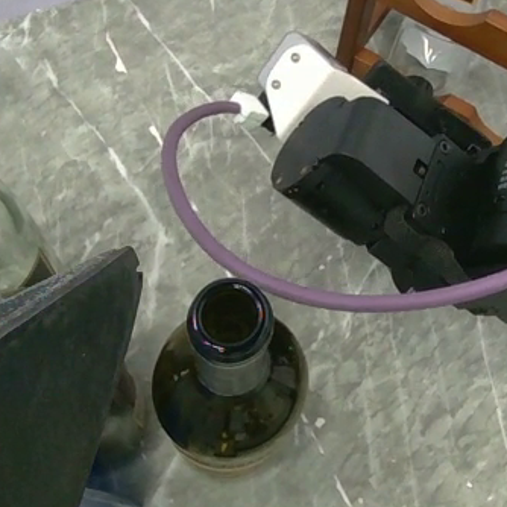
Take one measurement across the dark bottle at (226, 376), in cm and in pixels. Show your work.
Physical size ≈ 7.0 cm
Edges: (170, 338), (294, 421)
Size in pixels = √((294 - 170)² + (421 - 338)²) = 149 px
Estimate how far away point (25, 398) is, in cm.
9.9
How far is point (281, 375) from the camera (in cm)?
29.9
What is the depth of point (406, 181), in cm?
29.6
